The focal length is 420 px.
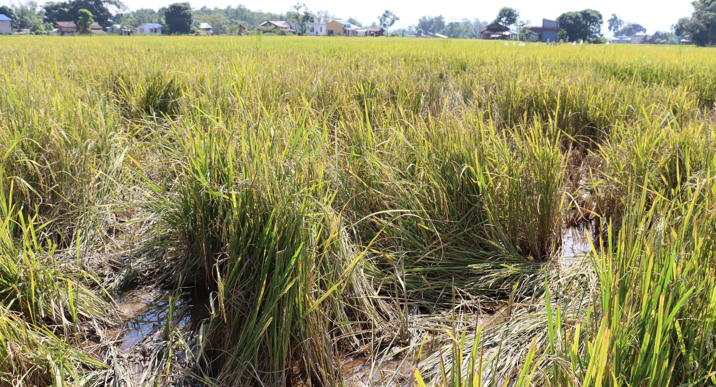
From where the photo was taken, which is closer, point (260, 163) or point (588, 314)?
point (588, 314)

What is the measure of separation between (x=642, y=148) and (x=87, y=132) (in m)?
3.29

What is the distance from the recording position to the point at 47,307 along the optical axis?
1.50 meters

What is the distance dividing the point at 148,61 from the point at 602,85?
188 inches

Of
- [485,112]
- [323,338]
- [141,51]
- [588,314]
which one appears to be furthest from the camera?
[141,51]

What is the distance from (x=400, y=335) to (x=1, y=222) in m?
1.60

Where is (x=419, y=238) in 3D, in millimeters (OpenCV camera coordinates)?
(305, 226, 2102)

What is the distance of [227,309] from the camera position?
1.51 metres

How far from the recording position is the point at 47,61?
565 centimetres

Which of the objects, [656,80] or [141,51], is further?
[141,51]

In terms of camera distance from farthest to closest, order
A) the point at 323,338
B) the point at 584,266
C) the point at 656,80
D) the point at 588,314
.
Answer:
1. the point at 656,80
2. the point at 584,266
3. the point at 323,338
4. the point at 588,314

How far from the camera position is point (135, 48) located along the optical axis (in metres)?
8.67

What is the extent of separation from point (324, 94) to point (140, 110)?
1537mm

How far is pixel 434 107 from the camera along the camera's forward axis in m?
3.63

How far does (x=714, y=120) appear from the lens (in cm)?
365

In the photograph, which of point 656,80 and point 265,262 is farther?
point 656,80

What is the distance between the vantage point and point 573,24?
57.4m

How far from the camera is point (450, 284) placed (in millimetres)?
1908

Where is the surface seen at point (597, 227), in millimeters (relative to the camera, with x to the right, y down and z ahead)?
(1493, 214, 2637)

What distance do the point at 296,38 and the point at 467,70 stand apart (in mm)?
16363

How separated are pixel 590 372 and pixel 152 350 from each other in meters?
1.41

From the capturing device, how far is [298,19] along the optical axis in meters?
56.3

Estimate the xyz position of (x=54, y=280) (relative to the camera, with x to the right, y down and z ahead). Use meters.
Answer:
(-1.13, 0.32, 1.57)
